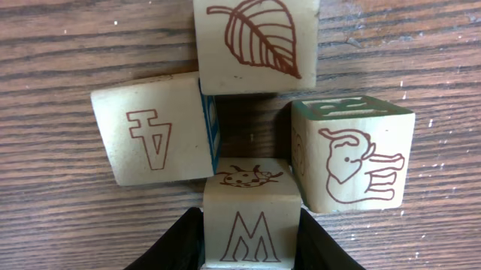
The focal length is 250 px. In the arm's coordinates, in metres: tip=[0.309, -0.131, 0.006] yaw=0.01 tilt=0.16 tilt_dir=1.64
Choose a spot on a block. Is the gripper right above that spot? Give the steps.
Block: pixel (353, 130)
Where the gripper would land: (239, 221)
Offset right in the image ≈ 0.032 m
Offset up in the image ≈ 0.043 m
Image right, in the arm's axes = (cos(yaw), sin(yaw)) = (cos(0.01), sin(0.01)) = (1.000, 0.010)
Image up, in the arm's axes = (-sin(yaw), cos(yaw)) = (-0.010, 1.000)
Move = offset right × image right + offset up × image up = 0.032 × (1.000, 0.010) + 0.043 × (-0.010, 1.000) = (0.032, 0.043) m
Goal = tip + move = (0.309, -0.131) + (0.032, 0.043) = (0.341, -0.088) m
Distance to move = √(0.032² + 0.043²) = 0.054 m
Lined up (within 0.02 m)? 0.054 ≥ 0.02, so no
